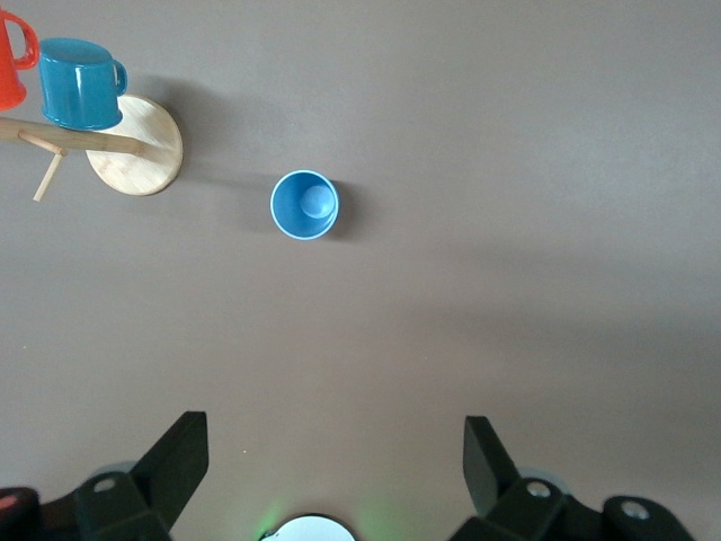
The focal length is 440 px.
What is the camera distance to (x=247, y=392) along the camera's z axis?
670mm

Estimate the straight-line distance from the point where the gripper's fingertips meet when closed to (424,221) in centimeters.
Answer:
46.8

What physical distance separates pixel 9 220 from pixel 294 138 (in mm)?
434

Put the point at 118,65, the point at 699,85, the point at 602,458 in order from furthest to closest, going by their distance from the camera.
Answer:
the point at 602,458
the point at 699,85
the point at 118,65

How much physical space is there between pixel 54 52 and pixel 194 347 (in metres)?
0.405

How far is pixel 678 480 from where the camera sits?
0.672 m

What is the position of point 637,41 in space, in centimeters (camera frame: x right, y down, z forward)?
(34.1, -29.3, 54.1)

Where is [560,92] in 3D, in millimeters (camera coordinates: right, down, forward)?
(253, -235, 558)

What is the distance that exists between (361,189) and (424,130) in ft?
0.375

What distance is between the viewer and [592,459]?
671 millimetres

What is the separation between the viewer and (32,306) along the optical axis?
654 mm

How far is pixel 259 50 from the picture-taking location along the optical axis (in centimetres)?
56.2

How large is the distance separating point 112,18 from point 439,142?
455 millimetres

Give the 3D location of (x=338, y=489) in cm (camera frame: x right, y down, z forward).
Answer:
(-4.1, 34.6, 70.2)

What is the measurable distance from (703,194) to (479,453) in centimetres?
63.4

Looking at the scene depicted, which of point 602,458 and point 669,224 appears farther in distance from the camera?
point 602,458

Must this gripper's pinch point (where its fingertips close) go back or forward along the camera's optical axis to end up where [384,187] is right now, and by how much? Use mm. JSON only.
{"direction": "forward", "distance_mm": 430}

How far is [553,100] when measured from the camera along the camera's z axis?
0.560 metres

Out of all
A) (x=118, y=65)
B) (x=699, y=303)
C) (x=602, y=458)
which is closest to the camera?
(x=118, y=65)

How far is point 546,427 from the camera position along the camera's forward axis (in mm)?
663

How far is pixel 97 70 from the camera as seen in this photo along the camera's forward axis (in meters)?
0.438

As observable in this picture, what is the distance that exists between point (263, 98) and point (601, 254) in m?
0.506

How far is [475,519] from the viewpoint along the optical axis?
0.290ft

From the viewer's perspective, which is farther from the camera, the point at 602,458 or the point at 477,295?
the point at 602,458

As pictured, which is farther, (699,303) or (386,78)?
(699,303)

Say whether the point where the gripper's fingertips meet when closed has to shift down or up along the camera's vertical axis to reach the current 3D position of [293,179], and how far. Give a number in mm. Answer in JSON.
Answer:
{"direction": "up", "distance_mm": 180}

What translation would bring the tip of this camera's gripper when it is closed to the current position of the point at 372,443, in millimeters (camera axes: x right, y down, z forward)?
(23, 200, 516)
